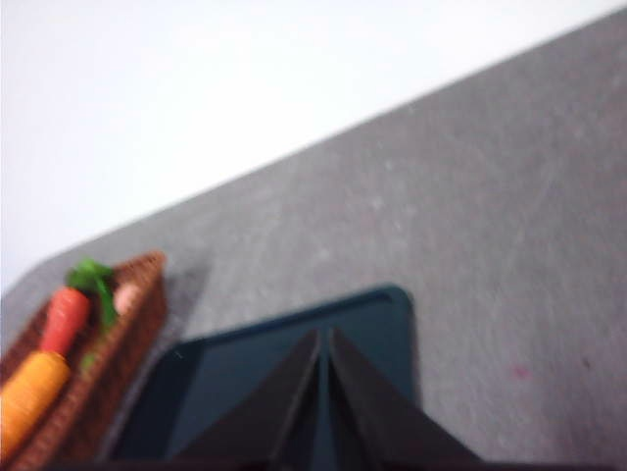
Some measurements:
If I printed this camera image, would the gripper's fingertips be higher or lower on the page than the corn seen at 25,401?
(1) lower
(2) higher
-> 2
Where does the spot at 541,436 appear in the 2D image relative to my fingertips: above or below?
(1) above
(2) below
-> 2
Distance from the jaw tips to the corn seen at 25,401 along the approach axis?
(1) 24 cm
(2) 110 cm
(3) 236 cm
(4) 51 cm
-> 1
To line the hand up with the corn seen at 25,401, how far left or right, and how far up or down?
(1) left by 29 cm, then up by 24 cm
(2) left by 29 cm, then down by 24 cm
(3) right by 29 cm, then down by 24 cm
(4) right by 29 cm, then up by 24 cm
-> 2
